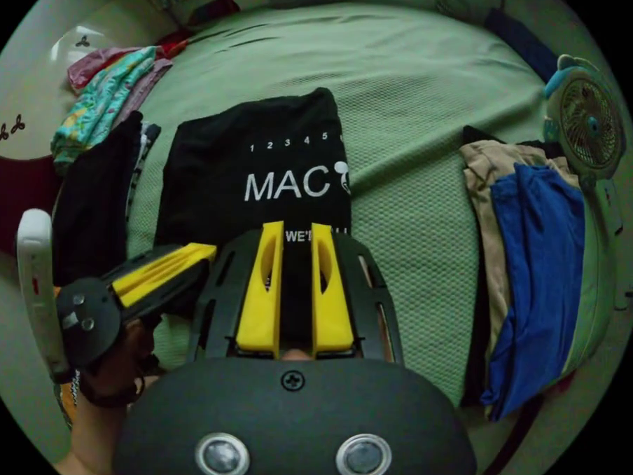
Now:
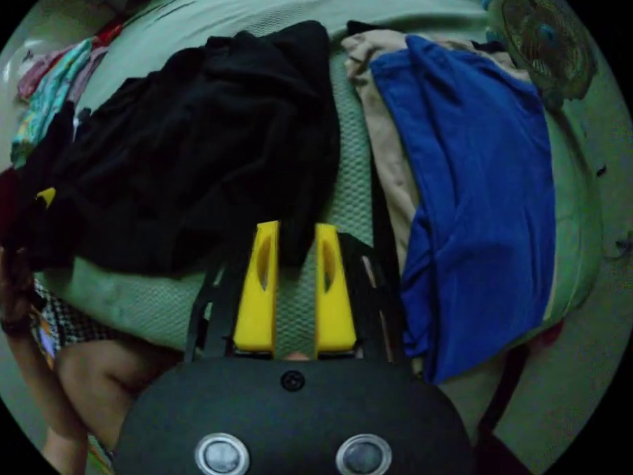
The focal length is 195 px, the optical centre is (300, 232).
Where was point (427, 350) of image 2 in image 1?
[498, 400]
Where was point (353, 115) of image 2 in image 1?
[469, 223]
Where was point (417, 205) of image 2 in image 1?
[509, 307]
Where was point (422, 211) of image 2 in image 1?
[512, 312]
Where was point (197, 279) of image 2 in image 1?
hidden
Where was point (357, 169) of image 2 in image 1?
[469, 272]
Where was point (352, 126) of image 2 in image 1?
[468, 234]
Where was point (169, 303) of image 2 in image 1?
hidden
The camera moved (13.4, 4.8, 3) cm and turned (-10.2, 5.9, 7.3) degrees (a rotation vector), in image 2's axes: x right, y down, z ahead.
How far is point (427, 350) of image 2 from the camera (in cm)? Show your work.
Match in image 1: (498, 400)
Lens distortion: too large to triangulate
Depth ≈ 11.3 cm
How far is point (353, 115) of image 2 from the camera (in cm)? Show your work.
Match in image 1: (469, 223)
Lens distortion: too large to triangulate
Depth ≈ 17.6 cm
